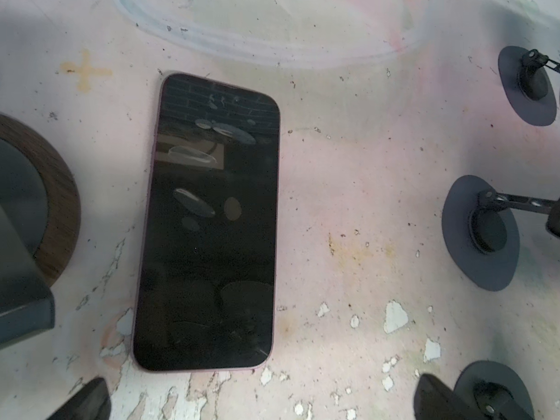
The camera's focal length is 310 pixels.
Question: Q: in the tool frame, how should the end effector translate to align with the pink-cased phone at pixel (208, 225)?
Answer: Left: 0.026 metres and up: 0.006 metres

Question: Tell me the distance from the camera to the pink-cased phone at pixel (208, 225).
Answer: 0.167 metres

